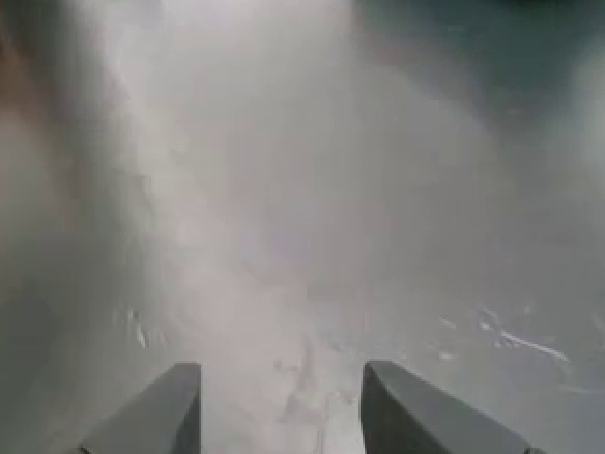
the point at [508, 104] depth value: 351mm
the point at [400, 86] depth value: 367mm
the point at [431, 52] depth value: 386mm
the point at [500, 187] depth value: 311mm
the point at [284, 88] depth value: 374mm
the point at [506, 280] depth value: 275mm
